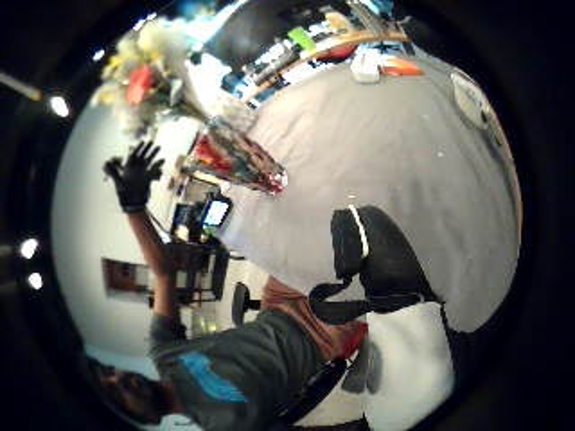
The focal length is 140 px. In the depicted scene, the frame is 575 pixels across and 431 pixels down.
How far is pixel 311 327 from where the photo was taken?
409 mm

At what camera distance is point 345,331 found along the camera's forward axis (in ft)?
1.148

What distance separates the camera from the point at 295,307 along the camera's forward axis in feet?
1.570

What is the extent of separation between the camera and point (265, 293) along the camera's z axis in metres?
0.648

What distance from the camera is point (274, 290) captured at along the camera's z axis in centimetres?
61.2

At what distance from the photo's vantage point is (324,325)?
0.398 metres

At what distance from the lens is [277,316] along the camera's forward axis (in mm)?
454

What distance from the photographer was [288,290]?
56.3 centimetres

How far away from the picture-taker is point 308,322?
42.4cm
